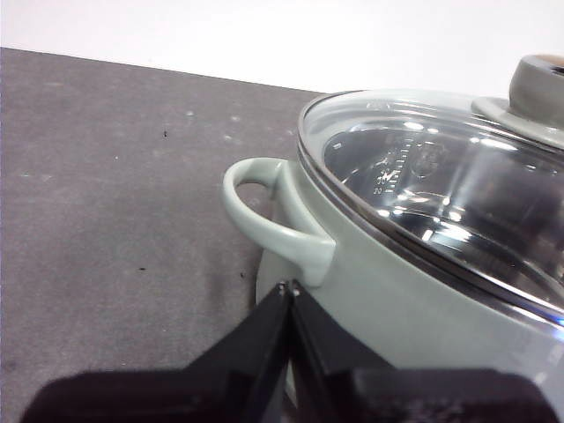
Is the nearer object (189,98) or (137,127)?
(137,127)

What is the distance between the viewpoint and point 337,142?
9.77 inches

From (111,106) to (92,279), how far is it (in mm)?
330

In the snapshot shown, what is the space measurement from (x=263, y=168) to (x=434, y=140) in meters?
0.150

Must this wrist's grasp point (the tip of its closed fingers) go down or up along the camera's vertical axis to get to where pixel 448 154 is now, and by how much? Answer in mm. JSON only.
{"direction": "up", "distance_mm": 70}

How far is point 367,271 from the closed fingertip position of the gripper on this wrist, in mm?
33

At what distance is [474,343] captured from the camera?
13.5 centimetres

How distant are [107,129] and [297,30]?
41.5 cm

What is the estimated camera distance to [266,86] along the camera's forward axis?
0.755 m

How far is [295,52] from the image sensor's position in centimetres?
75.2

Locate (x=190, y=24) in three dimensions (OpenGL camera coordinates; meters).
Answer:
(-0.167, 0.322, -0.688)

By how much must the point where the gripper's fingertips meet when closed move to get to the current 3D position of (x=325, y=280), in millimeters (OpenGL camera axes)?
(15, -1, -30)

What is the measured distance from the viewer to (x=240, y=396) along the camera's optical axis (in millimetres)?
64

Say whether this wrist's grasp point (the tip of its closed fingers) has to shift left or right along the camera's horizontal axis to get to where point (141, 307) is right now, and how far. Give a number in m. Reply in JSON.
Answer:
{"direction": "left", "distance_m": 0.099}

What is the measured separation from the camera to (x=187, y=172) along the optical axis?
42.9 centimetres

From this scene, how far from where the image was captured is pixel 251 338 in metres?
0.091

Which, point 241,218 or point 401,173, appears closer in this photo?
point 241,218

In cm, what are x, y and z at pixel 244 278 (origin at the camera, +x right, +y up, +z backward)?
(-3.4, -5.2, -31.2)

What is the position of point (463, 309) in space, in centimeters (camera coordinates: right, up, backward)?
(5.8, -3.2, -13.2)

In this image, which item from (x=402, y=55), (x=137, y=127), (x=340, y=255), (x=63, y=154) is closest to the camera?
(x=340, y=255)

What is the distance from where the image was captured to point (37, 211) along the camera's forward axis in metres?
0.331

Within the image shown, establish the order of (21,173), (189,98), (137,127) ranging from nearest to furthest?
(21,173) → (137,127) → (189,98)

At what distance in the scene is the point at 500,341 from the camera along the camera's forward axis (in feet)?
0.428

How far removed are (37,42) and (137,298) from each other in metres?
0.593

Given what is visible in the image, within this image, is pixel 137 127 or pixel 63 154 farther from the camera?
pixel 137 127

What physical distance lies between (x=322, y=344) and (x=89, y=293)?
0.234 meters

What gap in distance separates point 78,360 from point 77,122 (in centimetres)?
33.5
